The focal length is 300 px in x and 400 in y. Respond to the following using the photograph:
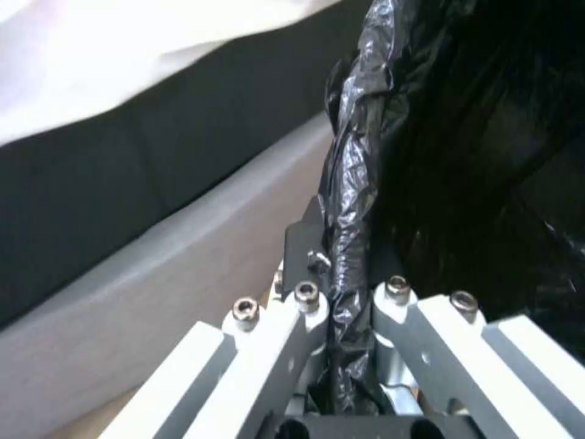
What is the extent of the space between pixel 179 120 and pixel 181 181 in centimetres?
6.0

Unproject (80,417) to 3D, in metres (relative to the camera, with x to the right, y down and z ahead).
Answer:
(-0.291, 0.204, 0.407)

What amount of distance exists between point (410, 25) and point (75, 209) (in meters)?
0.323

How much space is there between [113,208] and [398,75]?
31.4 centimetres

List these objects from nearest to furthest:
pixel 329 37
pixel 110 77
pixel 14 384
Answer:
pixel 110 77, pixel 14 384, pixel 329 37

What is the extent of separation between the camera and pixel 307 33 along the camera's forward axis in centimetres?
41.8

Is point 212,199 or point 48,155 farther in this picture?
point 212,199

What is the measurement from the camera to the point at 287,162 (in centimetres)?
47.2

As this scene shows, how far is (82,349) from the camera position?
0.352 meters

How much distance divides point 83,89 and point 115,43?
39 mm

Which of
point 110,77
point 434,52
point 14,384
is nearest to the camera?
point 434,52

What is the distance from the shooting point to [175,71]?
305 millimetres

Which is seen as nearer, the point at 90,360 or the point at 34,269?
the point at 34,269

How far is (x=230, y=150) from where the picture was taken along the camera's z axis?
406 millimetres

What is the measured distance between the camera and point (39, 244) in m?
0.288

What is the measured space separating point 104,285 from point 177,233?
0.295ft

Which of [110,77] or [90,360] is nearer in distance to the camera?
[110,77]

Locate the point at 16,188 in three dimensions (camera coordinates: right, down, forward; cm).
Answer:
(-23.9, -2.1, 25.7)

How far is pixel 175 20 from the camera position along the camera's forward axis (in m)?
0.276

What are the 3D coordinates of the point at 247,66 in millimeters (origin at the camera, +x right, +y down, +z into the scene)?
(-55, -143, 368)

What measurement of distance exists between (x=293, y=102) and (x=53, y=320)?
0.362m

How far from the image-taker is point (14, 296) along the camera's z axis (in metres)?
0.292

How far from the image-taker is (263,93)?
0.405m
